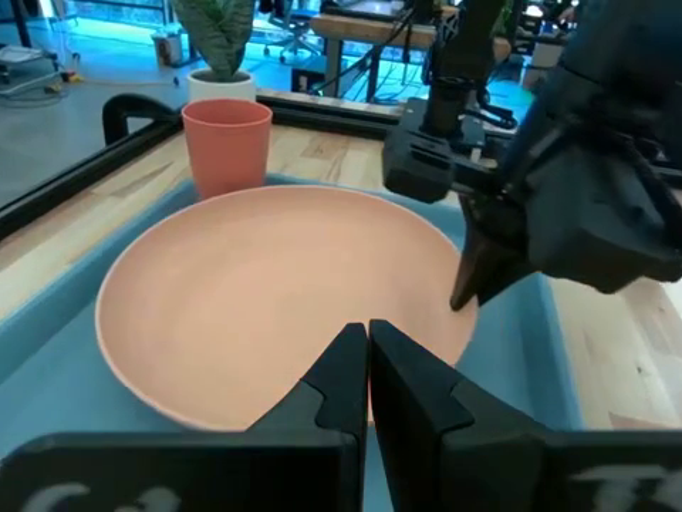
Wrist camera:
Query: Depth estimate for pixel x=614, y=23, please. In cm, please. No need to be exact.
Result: I'd estimate 20 cm.
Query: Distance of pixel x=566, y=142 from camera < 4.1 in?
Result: No.
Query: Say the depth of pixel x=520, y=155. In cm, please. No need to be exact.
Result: 25 cm, roughly.
